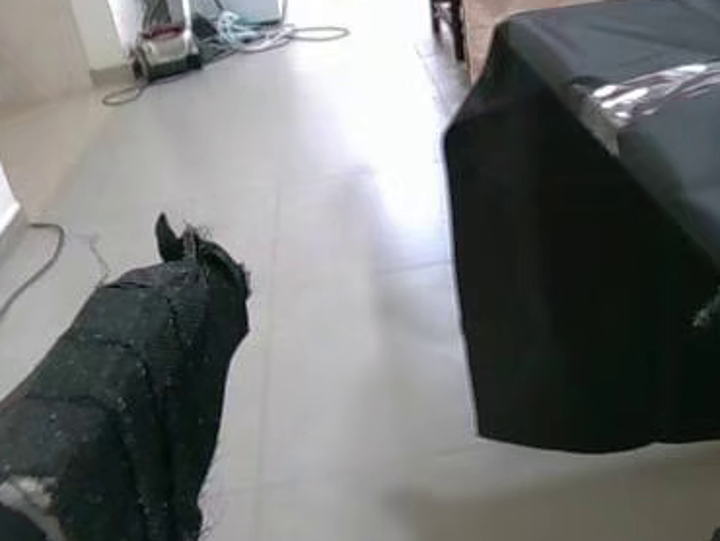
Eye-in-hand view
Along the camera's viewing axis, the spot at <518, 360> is 85.1 centimetres out.
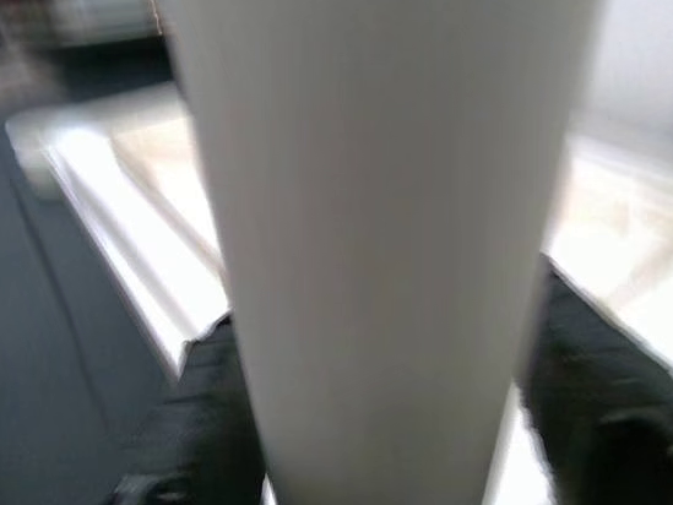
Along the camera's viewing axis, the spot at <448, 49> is 4.6 centimetres out.
